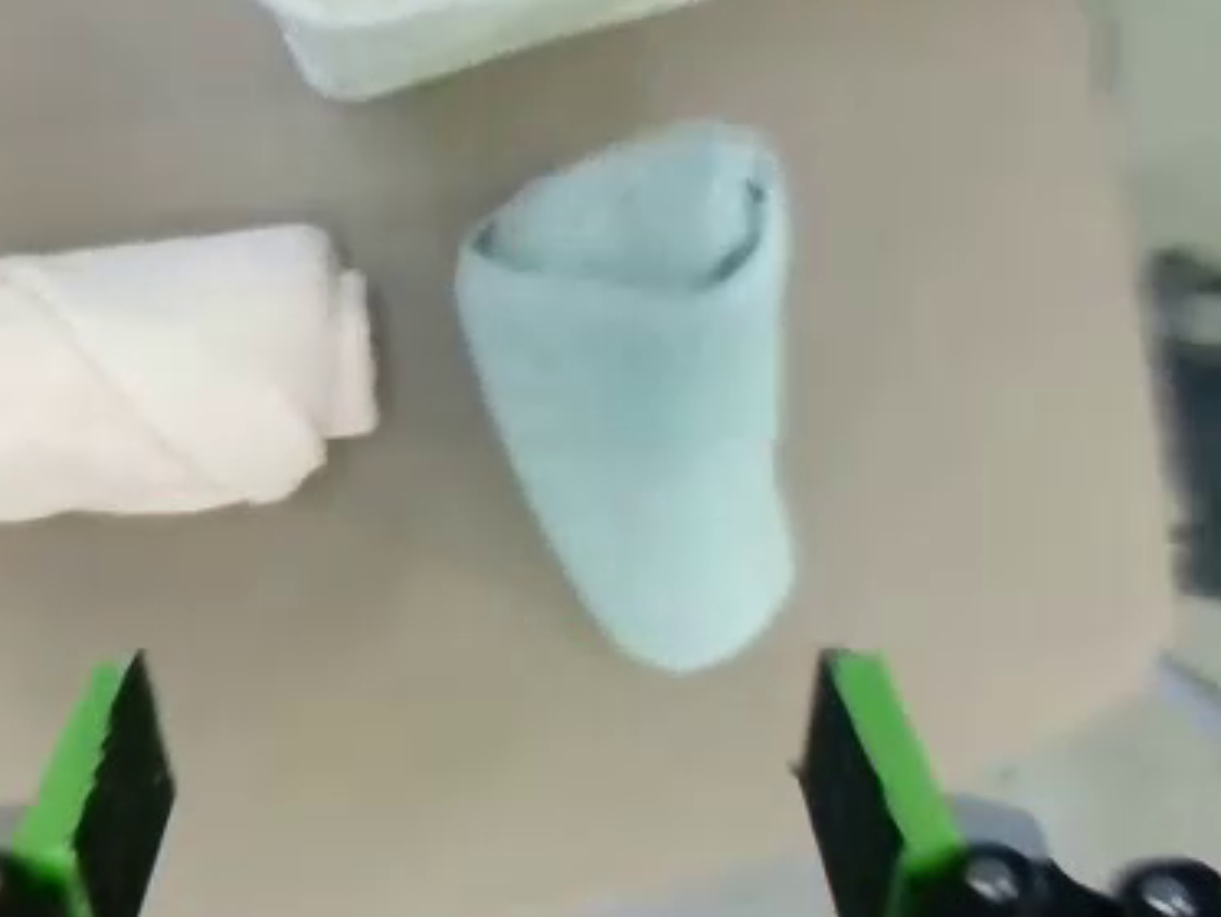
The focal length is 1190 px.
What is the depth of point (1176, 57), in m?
1.354
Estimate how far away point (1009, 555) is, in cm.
45.2
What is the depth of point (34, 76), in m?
0.405
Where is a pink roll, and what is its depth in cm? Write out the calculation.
Position in the image: (165, 374)
Endpoints: (41, 258), (70, 508)
Size in pixels = sqrt((70 - 41)^2 + (508 - 258)^2) = 252 px
Real size ≈ 8.0 cm
Depth = focal length * real size / size in pixels = 1190 * 8.0 / 252 = 37.8 cm
